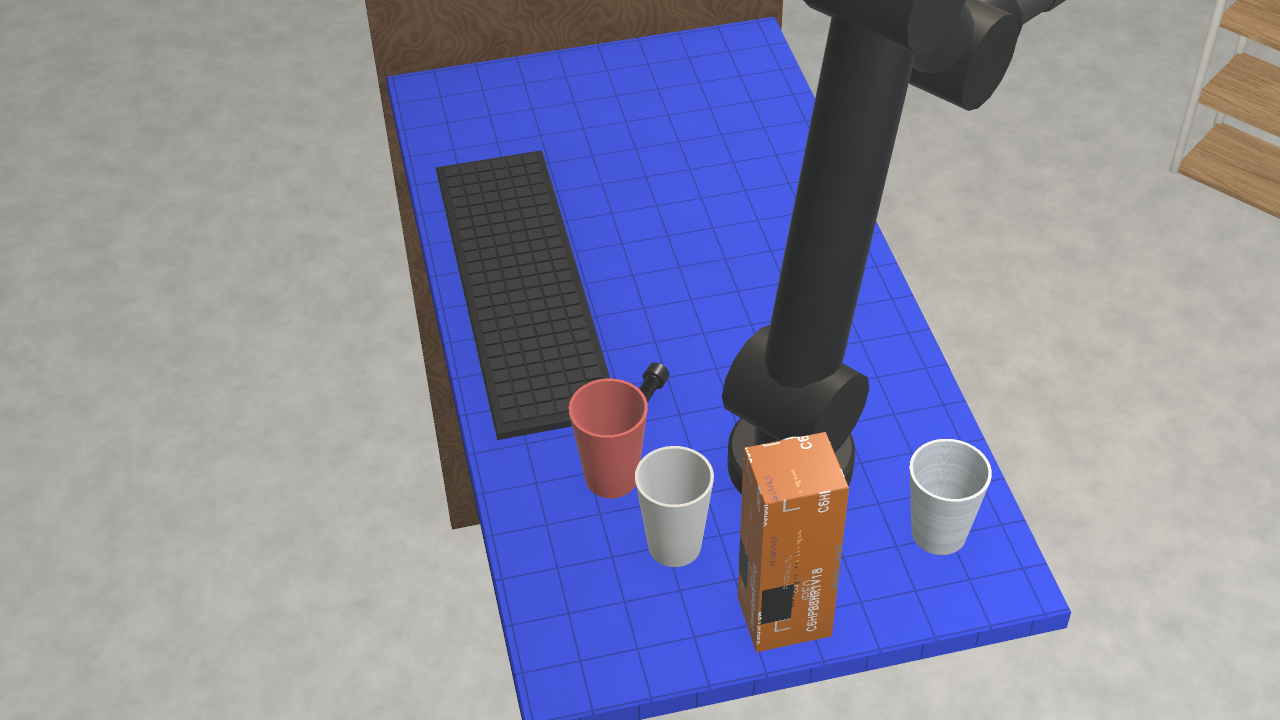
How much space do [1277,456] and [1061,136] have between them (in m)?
0.91

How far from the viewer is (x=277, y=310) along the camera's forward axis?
320.2 centimetres

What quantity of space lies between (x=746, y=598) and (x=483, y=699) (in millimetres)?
1166

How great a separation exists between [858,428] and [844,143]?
414 mm

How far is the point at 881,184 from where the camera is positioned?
1437 mm

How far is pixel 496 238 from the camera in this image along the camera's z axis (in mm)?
1902

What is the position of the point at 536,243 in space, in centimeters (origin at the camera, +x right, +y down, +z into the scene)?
(-11.8, -13.3, 189.5)

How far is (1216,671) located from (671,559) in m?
1.38

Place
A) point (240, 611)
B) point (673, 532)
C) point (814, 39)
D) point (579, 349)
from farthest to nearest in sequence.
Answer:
point (814, 39) > point (240, 611) > point (579, 349) > point (673, 532)

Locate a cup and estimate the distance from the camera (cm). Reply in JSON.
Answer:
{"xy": [674, 486], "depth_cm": 159.8}

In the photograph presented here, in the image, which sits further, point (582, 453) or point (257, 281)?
point (257, 281)

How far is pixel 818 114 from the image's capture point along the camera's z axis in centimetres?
140.3

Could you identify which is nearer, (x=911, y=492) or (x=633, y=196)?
(x=911, y=492)

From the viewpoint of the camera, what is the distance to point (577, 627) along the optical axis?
1.56 m

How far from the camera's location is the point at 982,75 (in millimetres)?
1561

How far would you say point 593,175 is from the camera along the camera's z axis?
200.1 centimetres

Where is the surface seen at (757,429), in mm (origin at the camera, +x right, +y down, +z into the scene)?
(115, 68, 1631)

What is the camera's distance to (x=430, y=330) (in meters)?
2.48
